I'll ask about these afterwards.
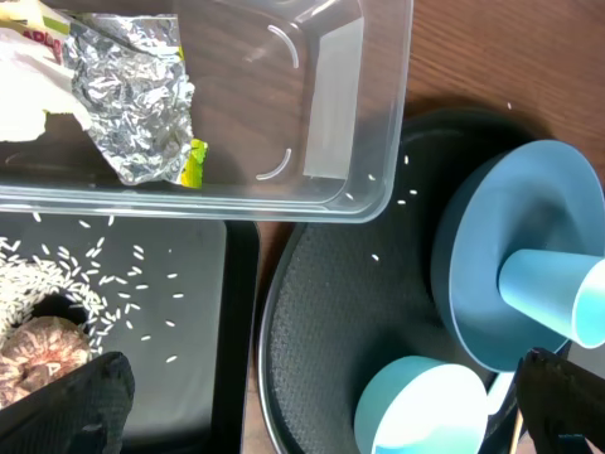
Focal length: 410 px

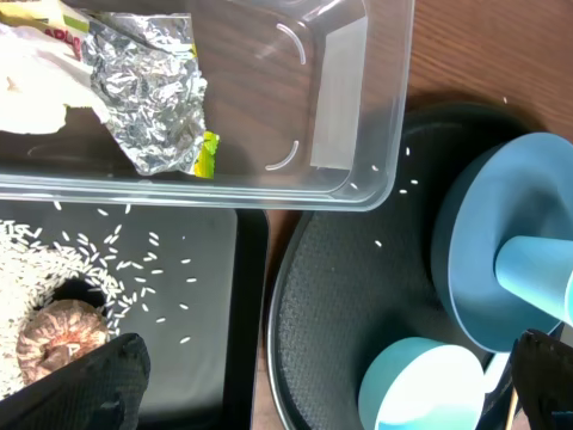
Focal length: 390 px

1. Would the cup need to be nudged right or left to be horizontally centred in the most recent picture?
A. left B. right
A. left
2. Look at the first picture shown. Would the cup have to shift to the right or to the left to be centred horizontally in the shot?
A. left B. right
A. left
